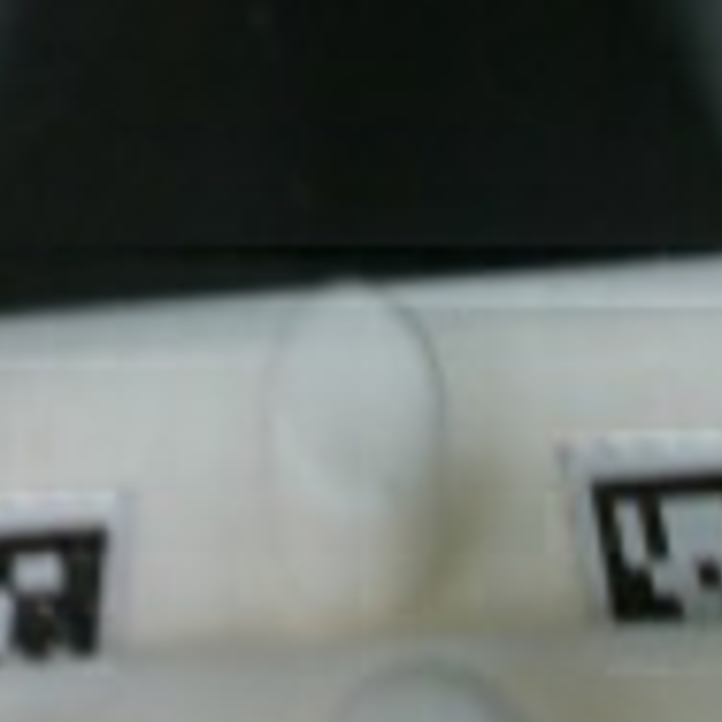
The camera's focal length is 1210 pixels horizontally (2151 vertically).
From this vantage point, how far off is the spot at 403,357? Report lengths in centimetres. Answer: 12.9 centimetres.
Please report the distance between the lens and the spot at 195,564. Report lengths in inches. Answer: 4.4 inches.
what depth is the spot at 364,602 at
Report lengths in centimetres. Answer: 12.2 centimetres.
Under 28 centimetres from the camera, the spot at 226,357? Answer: Yes.
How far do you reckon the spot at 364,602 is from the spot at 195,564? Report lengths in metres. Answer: 0.019 metres.
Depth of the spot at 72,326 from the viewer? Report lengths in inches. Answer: 5.6 inches.
